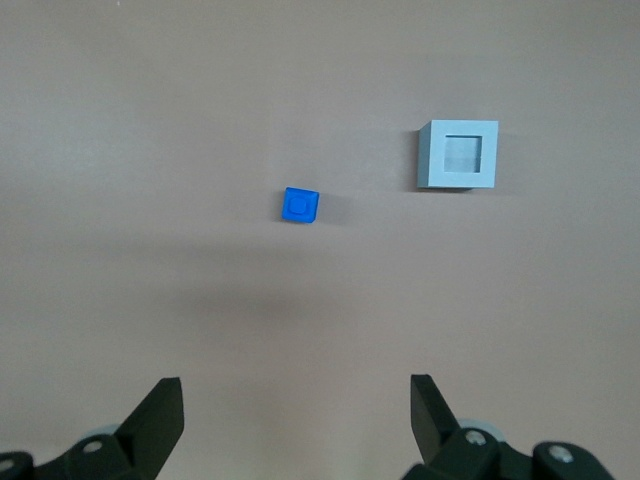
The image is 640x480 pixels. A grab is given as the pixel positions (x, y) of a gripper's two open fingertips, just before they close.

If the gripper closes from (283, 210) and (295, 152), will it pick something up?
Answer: No

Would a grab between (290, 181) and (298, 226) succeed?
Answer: Yes

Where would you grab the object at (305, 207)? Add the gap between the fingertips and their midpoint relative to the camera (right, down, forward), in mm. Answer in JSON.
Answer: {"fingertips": [[279, 201], [324, 208]], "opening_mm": 68, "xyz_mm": [-34, -53, 578]}

